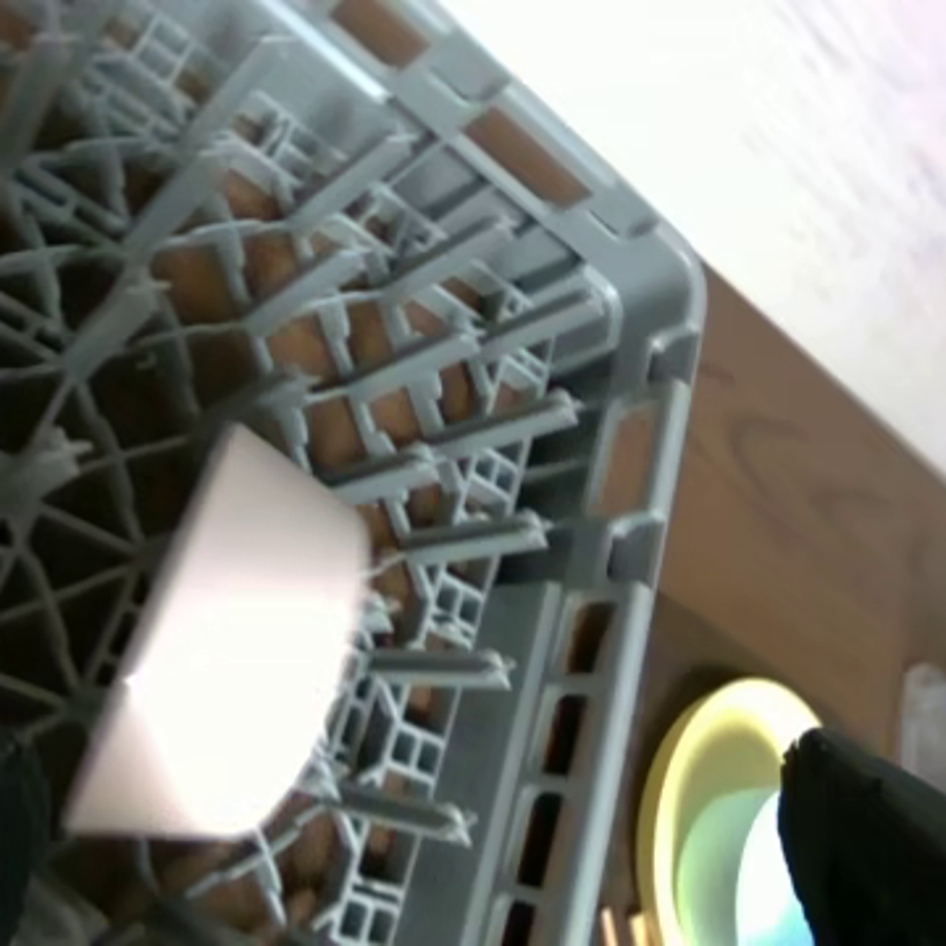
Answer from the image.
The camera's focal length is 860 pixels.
### Should the TCP slide left or right to align with the yellow plate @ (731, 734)?
right

### Should the TCP slide left or right to align with the large grey plastic pegged rack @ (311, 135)?
left

### How far is the yellow plate in front of your fingers, counting only the gripper's forward direction, in cm?
30.1

### To aim straight at the large grey plastic pegged rack, how far up or down in the gripper's own frame should the gripper travel, in cm? Use signs: + is down.
-4.1

